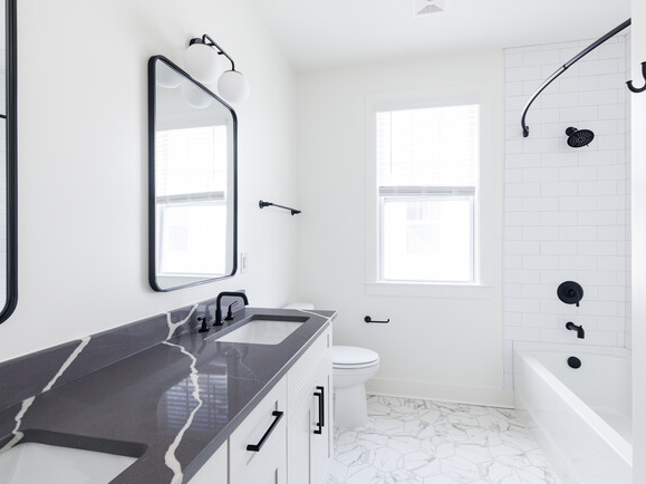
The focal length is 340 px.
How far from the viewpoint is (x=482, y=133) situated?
96.9 inches

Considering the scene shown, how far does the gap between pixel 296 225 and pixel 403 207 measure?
891 mm

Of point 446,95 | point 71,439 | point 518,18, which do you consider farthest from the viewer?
point 446,95

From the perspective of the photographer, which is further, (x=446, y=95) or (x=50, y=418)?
(x=446, y=95)

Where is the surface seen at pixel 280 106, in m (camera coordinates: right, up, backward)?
(-0.31, 1.00, -2.50)

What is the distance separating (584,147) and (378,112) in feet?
4.89

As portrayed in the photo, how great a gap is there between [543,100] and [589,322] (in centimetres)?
161

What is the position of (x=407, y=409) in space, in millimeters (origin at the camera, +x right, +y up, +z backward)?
(616, -1213, -2424)

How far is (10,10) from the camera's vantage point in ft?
2.69

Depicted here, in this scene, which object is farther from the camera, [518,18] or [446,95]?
[446,95]

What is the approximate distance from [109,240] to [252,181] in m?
1.04

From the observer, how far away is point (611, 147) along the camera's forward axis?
2256 millimetres

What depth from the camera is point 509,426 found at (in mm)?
2171

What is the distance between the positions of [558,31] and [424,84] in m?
0.91

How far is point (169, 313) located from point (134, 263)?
241 millimetres

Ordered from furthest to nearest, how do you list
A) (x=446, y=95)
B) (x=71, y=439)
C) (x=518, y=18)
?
(x=446, y=95) → (x=518, y=18) → (x=71, y=439)

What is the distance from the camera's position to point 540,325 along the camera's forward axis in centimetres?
238

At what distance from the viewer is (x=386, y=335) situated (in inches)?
105

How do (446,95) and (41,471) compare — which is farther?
(446,95)

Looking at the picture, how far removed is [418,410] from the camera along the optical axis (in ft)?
7.88

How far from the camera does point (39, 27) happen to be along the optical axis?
90cm

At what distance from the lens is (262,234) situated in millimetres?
2198

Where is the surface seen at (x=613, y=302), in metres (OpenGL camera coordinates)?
(2.02, -0.42, -2.27)
